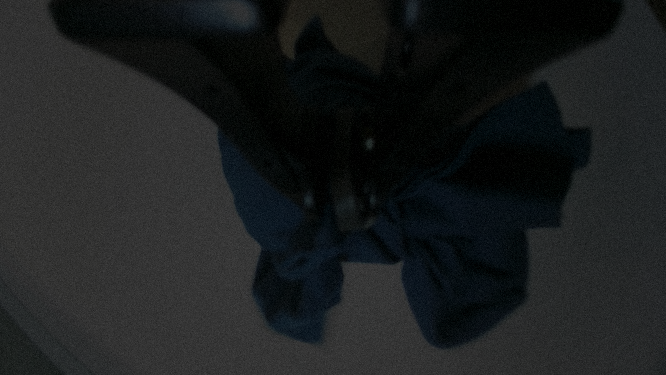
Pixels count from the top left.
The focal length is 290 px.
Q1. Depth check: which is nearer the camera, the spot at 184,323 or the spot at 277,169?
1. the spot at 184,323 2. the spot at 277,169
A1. 2

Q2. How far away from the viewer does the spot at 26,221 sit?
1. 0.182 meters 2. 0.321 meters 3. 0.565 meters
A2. 2

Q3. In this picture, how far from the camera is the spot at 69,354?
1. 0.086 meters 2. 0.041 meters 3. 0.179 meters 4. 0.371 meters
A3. 4

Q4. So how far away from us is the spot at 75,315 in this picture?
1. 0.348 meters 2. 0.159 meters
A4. 1

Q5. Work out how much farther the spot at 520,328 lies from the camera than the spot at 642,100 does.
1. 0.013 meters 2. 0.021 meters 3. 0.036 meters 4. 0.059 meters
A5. 4

